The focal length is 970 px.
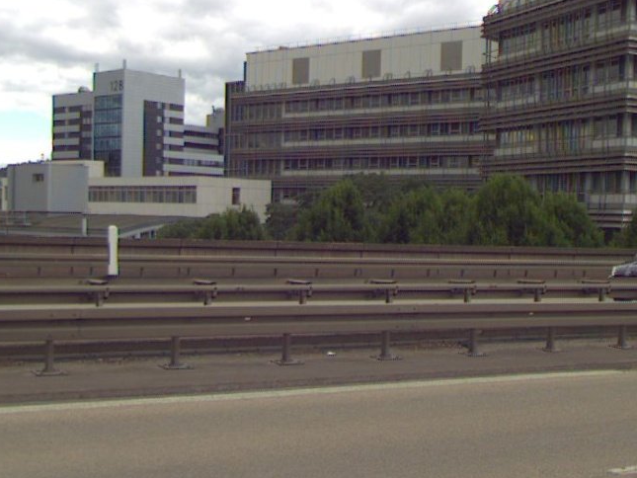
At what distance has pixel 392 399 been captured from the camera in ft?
28.6

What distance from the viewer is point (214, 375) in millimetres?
9398

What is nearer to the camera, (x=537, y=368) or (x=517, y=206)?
(x=537, y=368)

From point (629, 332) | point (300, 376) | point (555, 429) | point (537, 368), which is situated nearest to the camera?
point (555, 429)

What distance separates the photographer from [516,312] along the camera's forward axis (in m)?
12.2

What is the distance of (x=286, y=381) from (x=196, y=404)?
4.93 ft

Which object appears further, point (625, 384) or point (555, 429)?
point (625, 384)

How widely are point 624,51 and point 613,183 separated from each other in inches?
383

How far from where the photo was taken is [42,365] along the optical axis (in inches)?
366

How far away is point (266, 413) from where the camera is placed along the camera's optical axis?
25.5 ft

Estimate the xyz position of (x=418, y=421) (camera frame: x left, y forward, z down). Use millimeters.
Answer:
(-778, 7671, 1380)

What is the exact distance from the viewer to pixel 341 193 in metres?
58.6

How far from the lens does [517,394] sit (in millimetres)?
9046

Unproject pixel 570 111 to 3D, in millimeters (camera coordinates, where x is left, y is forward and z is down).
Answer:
(-20424, 79678, -9993)

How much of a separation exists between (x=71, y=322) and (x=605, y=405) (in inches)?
196

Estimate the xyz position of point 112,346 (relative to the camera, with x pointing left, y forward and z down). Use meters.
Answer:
(2.24, 10.48, 1.11)

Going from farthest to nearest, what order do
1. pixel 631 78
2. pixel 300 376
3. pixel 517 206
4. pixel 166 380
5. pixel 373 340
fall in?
pixel 631 78 > pixel 517 206 > pixel 373 340 > pixel 300 376 > pixel 166 380

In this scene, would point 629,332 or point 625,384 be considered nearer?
point 625,384

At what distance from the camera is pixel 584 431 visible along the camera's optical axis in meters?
7.54

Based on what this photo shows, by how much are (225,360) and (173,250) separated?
15.5m

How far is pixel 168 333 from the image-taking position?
10.1 metres

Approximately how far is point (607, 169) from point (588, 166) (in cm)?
291

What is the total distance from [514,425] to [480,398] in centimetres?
112
